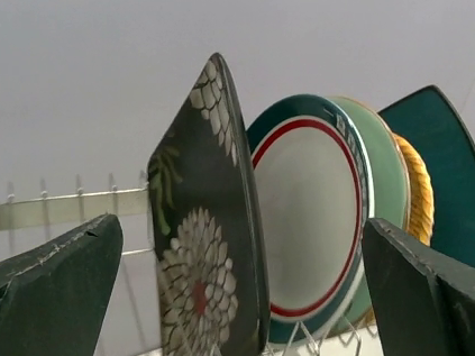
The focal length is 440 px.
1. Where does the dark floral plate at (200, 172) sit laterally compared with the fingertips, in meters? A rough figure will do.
left by 0.04 m
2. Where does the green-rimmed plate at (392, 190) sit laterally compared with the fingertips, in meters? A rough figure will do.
right by 0.10 m
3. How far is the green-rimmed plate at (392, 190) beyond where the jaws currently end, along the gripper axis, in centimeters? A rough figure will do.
10 cm
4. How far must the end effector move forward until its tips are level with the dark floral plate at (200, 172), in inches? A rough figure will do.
5 in
